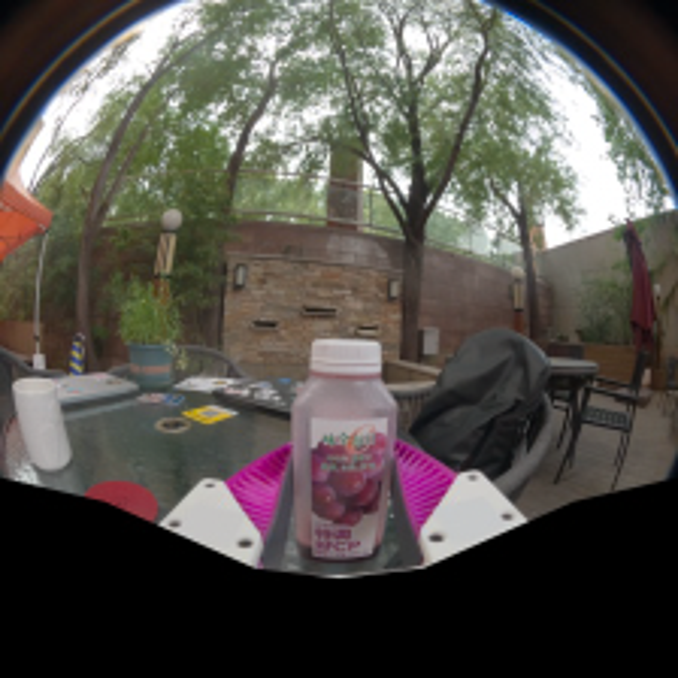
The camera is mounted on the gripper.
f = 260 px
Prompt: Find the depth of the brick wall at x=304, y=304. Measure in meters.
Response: ~3.419 m

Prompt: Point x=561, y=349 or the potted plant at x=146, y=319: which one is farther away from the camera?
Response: point x=561, y=349

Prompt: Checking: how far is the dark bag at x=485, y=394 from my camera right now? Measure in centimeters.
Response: ~47.9 cm

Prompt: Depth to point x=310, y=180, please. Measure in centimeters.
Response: ~333.4 cm

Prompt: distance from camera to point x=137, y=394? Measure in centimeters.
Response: ~47.2 cm

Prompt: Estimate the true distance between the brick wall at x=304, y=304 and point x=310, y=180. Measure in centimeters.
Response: ~185.0 cm

